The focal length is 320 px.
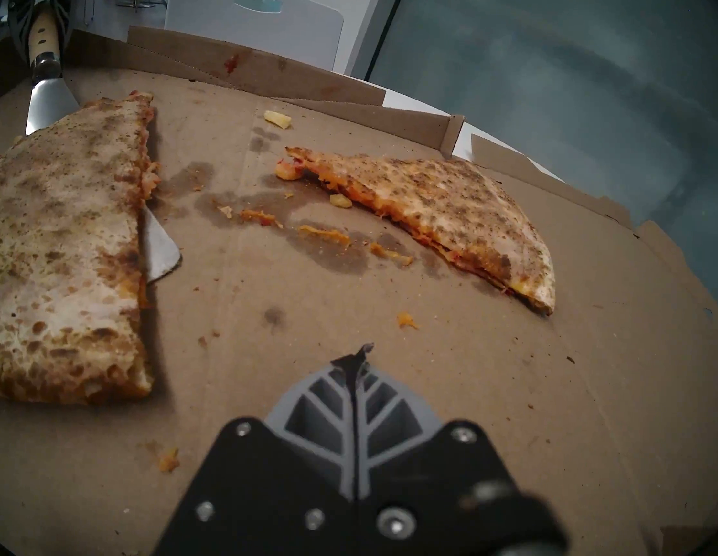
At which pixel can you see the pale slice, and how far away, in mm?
(40, 254), 90 mm

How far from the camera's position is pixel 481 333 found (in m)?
0.164

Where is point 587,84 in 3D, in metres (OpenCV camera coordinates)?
(0.465, -0.393, 0.551)

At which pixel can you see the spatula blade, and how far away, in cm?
(158, 250), 12.5 cm

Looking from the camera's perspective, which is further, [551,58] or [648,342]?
[551,58]

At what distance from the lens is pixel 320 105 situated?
300 mm

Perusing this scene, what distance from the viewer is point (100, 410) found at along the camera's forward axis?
0.264 feet

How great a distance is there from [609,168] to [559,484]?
2.233 feet

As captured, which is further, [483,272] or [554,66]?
[554,66]

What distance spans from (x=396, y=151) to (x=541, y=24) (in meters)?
0.631

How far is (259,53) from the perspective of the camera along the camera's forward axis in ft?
0.867

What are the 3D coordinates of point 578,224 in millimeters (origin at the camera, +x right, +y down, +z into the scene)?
(278, -68, 373)

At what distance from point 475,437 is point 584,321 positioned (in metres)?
0.195

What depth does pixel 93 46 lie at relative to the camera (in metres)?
0.208

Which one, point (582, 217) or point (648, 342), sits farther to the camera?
point (582, 217)

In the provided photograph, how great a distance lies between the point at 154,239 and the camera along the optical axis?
5.00 inches

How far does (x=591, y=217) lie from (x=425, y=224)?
385 millimetres

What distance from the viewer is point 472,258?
197 mm

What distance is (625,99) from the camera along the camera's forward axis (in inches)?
19.65
